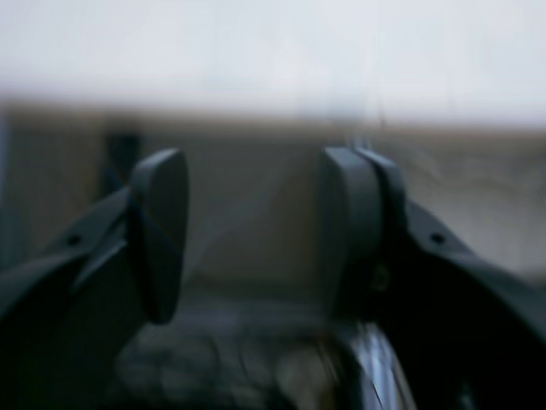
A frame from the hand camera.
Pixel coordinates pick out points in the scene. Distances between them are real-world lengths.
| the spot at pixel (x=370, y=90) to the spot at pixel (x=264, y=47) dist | 59 millimetres |
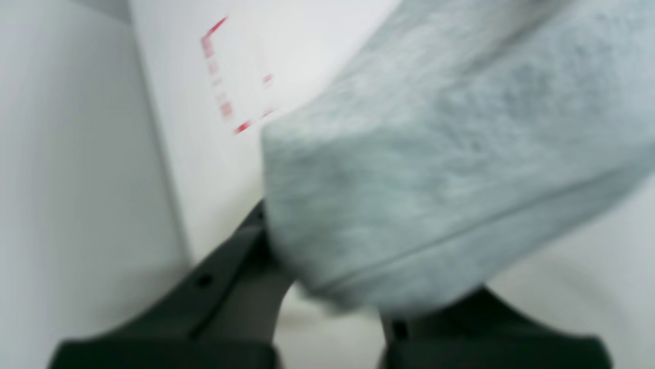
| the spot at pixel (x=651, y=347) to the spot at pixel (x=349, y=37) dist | 321 millimetres |
